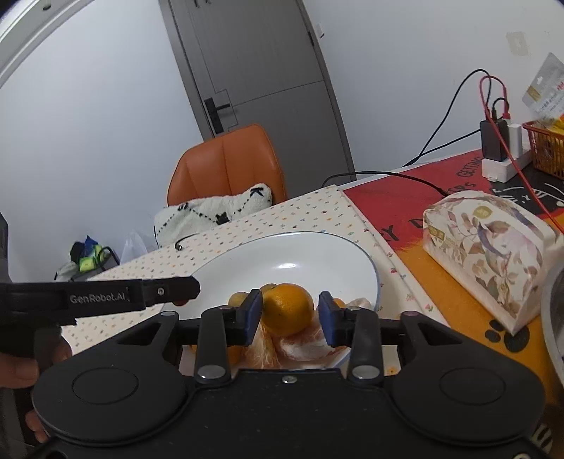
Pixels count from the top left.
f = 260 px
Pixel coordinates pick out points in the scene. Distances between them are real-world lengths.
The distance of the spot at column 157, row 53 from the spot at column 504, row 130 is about 185 cm.
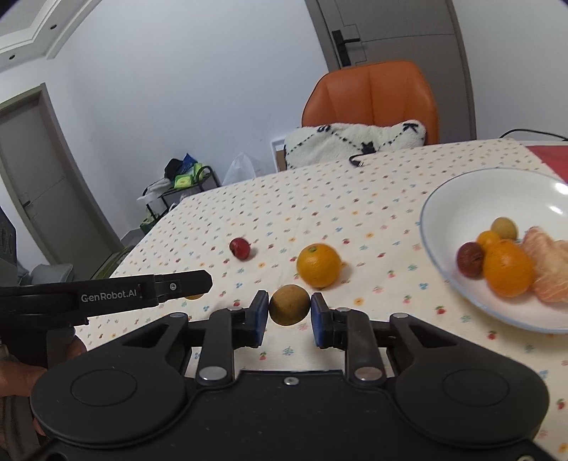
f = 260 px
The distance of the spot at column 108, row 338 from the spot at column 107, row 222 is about 267 cm.
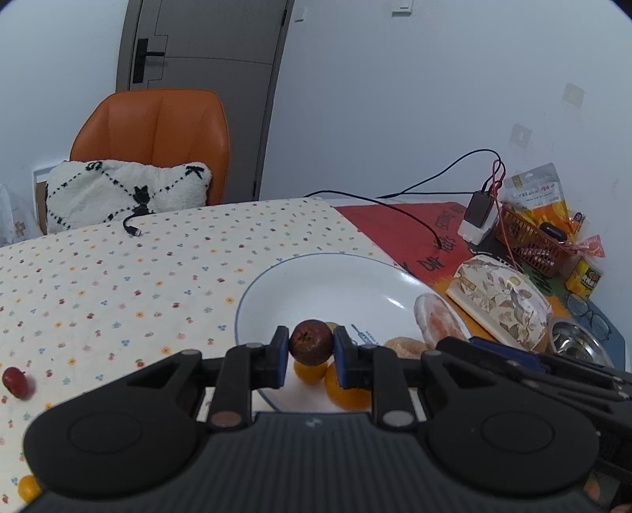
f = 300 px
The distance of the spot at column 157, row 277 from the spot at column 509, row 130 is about 85 cm.
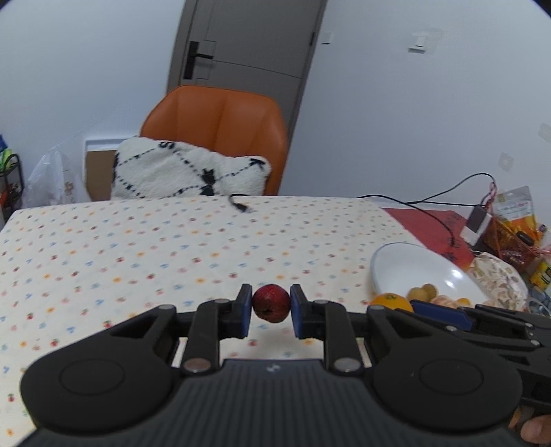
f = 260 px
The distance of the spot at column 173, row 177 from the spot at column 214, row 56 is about 105 cm.
